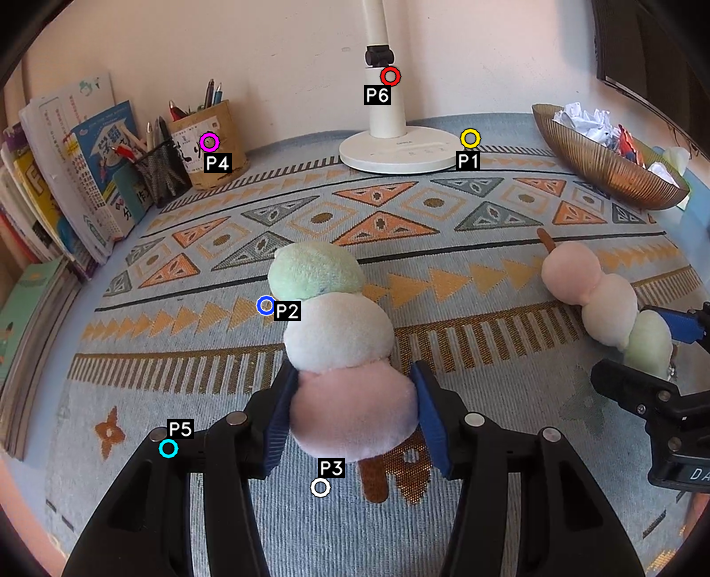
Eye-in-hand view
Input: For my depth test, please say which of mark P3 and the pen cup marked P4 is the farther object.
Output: The pen cup marked P4
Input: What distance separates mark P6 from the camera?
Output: 24.7 centimetres
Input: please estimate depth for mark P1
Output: 33.2 centimetres
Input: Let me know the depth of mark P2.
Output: 17.2 centimetres
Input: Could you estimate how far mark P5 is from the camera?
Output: 5.8 centimetres
